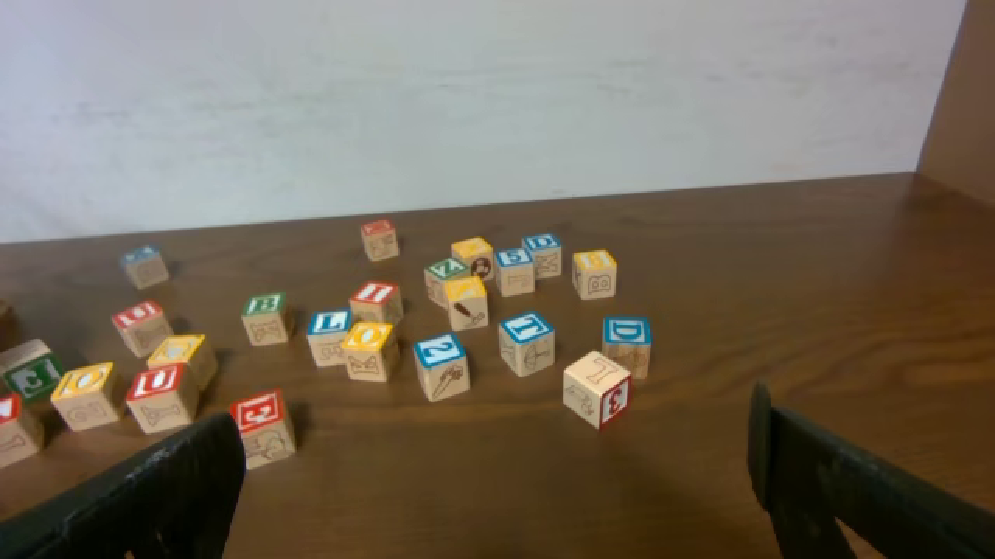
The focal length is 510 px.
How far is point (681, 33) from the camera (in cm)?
53.8
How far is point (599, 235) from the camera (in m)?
0.532
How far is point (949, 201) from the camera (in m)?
0.547
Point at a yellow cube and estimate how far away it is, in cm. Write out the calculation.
Position in the image: (86, 393)
Edges: (79, 369), (94, 426)
Size in the image = √((94 − 79)² + (426 − 369)²) = 59 px
Actual size ≈ 4.0 cm
Distance from the camera = focal length × actual size / size in the image = 510 × 4.0 / 59 = 34.6 cm
